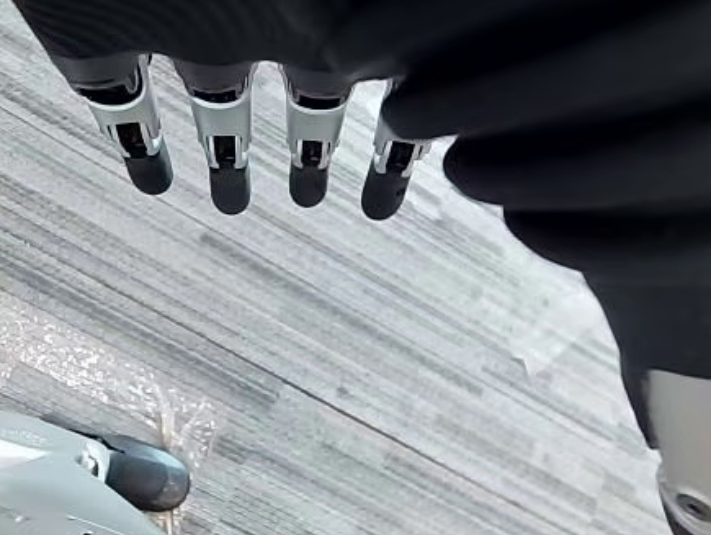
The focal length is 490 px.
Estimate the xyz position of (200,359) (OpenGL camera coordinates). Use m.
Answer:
(-0.191, -0.112, -0.592)

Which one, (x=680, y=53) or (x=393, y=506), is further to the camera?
(x=393, y=506)

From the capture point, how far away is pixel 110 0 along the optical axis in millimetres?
78

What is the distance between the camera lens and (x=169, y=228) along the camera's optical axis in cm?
61.3

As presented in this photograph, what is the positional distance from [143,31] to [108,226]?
566 mm

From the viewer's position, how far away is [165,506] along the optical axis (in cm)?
53.2

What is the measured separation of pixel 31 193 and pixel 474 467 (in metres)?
0.661

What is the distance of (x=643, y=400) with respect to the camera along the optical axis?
0.105 m

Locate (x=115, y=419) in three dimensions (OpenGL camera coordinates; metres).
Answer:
(-0.273, -0.173, -0.543)

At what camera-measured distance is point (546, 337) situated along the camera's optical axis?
783mm

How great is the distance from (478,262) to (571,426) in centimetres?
27.9

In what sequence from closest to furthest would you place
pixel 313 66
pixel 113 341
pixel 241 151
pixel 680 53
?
pixel 680 53
pixel 313 66
pixel 241 151
pixel 113 341

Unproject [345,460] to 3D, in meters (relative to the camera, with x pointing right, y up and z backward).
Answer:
(-0.014, -0.248, -0.629)

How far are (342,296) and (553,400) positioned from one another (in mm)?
359

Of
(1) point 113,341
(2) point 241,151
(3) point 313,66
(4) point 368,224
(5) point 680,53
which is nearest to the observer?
(5) point 680,53

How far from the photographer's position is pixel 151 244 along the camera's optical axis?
1.969 feet

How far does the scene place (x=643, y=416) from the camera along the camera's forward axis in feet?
0.359

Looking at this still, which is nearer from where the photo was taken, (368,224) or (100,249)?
(100,249)

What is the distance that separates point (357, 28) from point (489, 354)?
0.720 m

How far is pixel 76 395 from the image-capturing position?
53.3 centimetres

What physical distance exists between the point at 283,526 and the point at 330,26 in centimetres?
62.6

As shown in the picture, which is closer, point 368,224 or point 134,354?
point 134,354

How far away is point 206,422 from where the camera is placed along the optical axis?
57.9 centimetres
